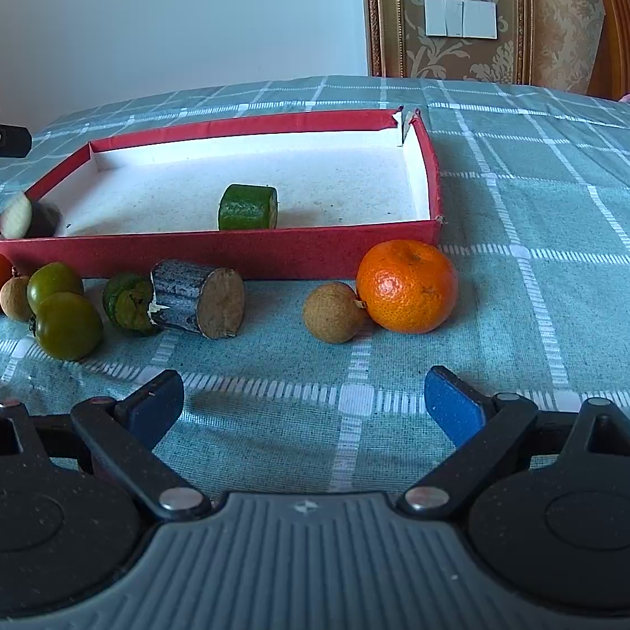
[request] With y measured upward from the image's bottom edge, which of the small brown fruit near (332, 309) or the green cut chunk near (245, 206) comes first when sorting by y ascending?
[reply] The small brown fruit.
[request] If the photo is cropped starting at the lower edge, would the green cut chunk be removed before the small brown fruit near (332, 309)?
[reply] No.
